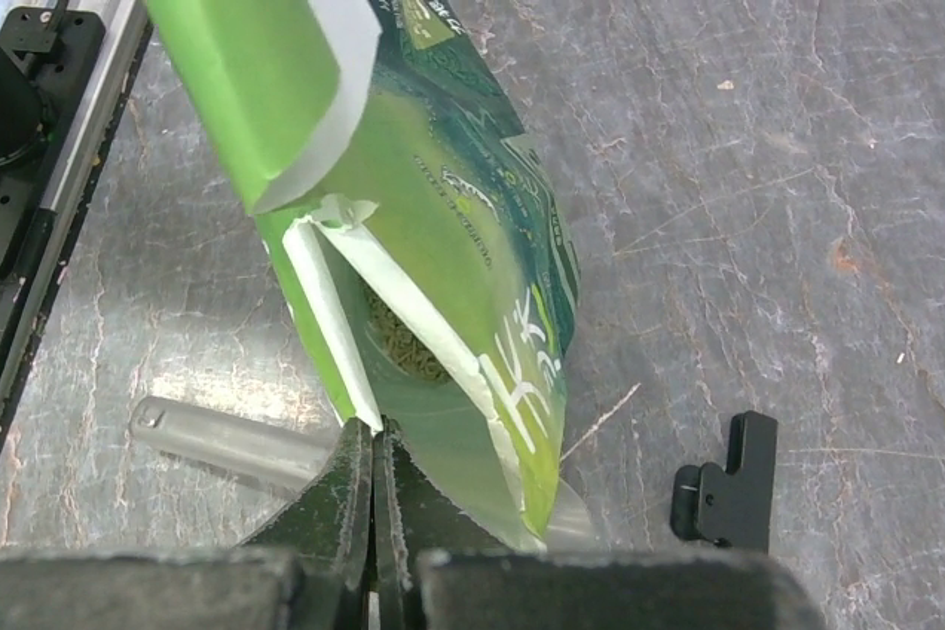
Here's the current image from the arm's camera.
Input: How far must I translate sideways so my jaws align with the black clip near 719,513?
Output: right 6.2 in
Input: How far forward must the end effector still travel before its fingertips draw level with the black clip near 719,513?
Output: around 1.9 in
